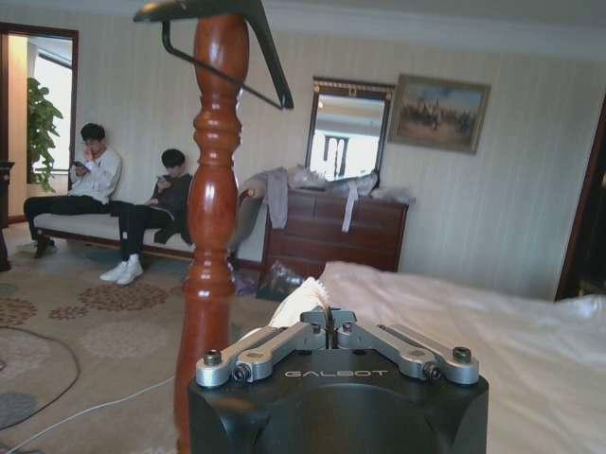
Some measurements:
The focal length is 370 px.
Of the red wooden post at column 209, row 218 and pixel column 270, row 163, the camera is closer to the red wooden post at column 209, row 218.
